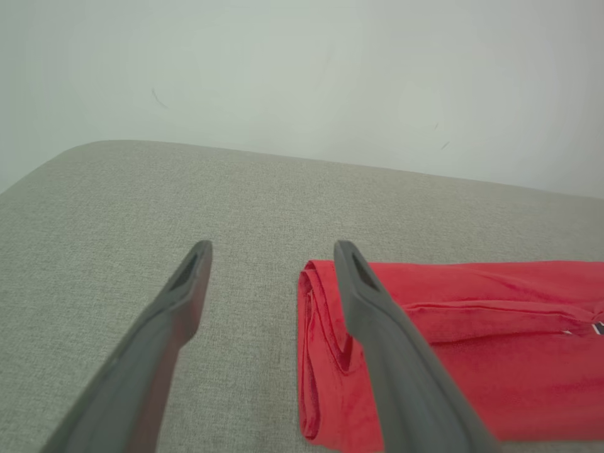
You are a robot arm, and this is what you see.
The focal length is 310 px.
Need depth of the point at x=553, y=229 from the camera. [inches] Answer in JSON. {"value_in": 14.6}
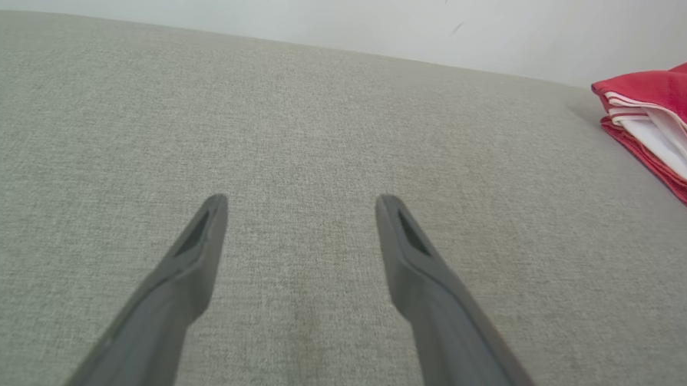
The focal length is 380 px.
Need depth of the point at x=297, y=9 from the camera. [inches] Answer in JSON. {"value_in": 19.2}
